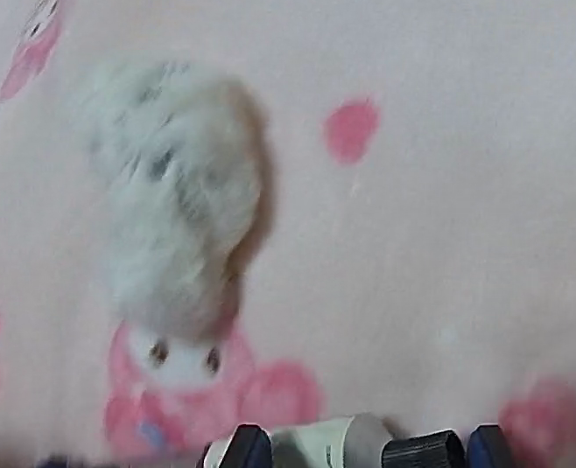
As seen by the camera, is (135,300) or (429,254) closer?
(429,254)

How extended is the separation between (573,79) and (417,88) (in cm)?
4.2

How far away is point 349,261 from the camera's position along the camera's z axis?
139mm

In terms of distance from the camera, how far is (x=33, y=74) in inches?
9.56

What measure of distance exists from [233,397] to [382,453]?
5.2 cm

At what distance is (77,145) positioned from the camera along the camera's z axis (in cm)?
20.7

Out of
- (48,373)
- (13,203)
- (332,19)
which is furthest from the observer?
(13,203)

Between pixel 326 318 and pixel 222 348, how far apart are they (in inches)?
1.35

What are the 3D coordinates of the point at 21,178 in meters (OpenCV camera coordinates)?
(-0.122, -0.028, 0.225)

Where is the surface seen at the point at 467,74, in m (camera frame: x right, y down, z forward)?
(0.046, -0.044, 0.135)

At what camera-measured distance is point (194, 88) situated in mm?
147

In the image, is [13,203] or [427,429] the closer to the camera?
[427,429]

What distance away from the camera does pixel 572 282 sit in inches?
4.29

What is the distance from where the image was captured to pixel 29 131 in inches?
9.09

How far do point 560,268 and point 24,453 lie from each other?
208 mm

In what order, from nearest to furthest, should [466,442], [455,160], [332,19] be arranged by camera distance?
[466,442]
[455,160]
[332,19]

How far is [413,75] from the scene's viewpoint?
0.142 meters

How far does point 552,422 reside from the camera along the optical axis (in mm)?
102

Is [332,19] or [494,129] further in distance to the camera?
[332,19]

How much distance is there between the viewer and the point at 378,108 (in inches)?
5.70

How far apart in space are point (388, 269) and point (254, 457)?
57mm

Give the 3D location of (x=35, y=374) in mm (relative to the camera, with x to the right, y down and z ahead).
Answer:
(-103, 53, 196)
